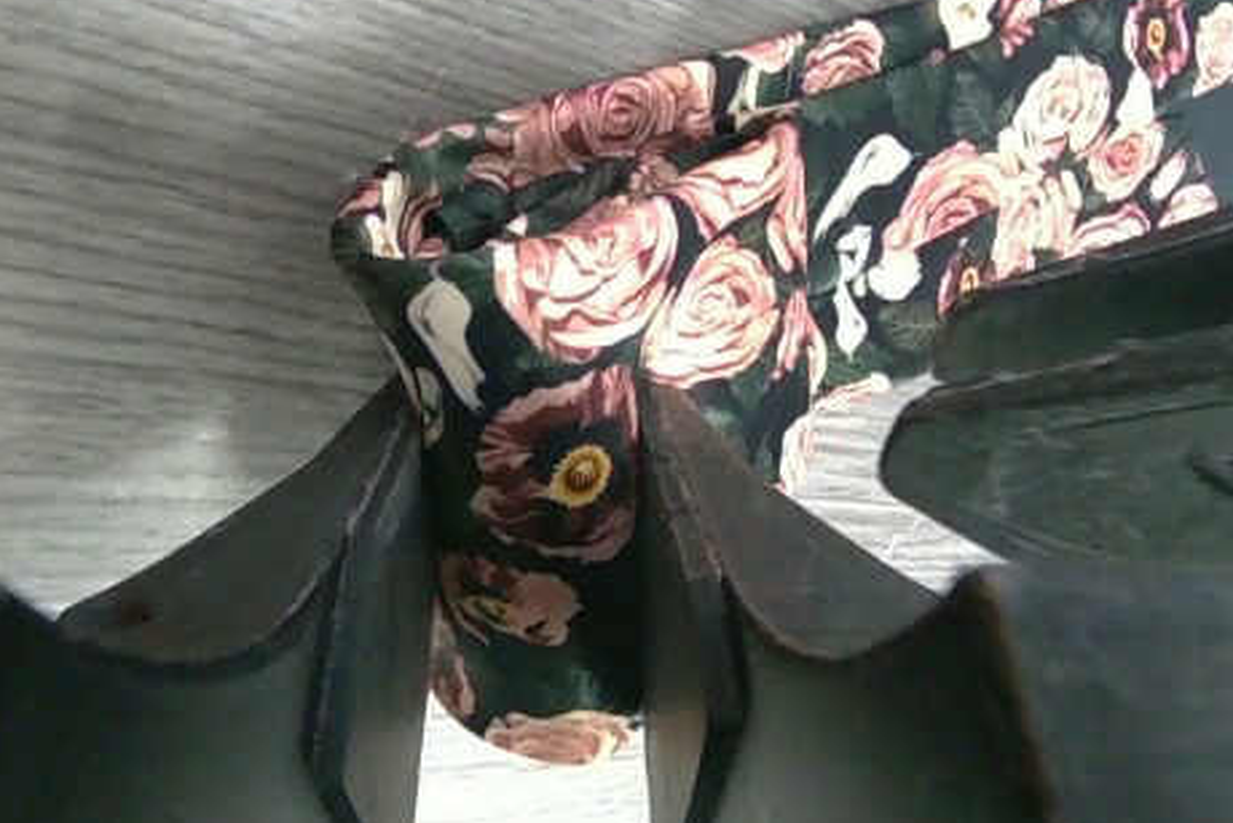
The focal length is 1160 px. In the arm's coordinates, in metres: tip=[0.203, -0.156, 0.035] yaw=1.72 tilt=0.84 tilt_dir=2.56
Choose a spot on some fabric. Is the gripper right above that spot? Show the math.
Fabric: pixel (711, 226)
Where the gripper would land: (434, 353)
Error right in the picture ≈ 0.025 m
Error up in the picture ≈ 0.021 m
Picture right, in the arm's axes = (cos(yaw), sin(yaw)) = (cos(1.72), sin(1.72)) = (-0.149, 0.989)
Picture up, in the arm's axes = (-sin(yaw), cos(yaw)) = (-0.989, -0.149)
Move = error right × picture right + error up × picture up = 0.025 × (-0.149, 0.989) + 0.021 × (-0.989, -0.149) = (-0.024, 0.022) m
Target = tip + move = (0.203, -0.156) + (-0.024, 0.022) = (0.179, -0.134) m
Distance to move = √((-0.024)² + 0.022²) = 0.033 m
Lined up (within 0.02 m)? 0.033 ≥ 0.02, so no
